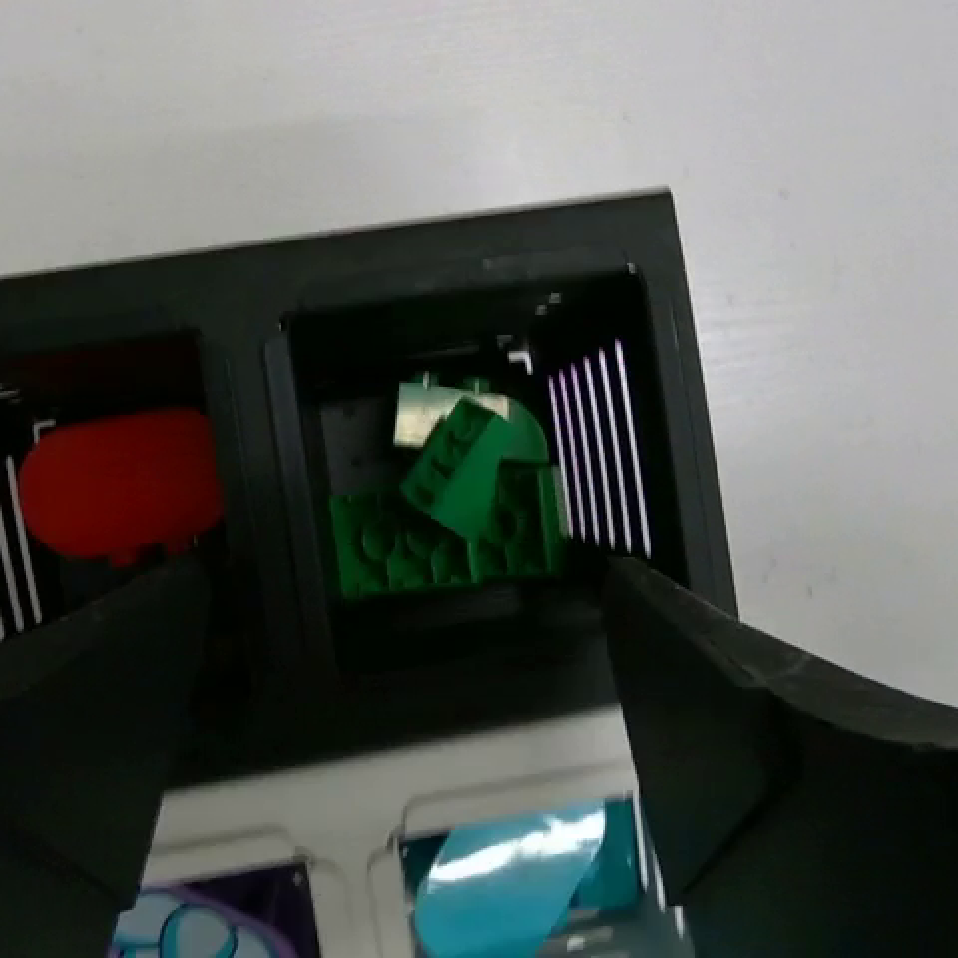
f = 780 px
fingertip-to-red rounded lego at column 120, row 479 lateral offset (m; count right as positive) = -0.080
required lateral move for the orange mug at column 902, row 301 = No orange mug in view
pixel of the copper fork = Copper fork not found
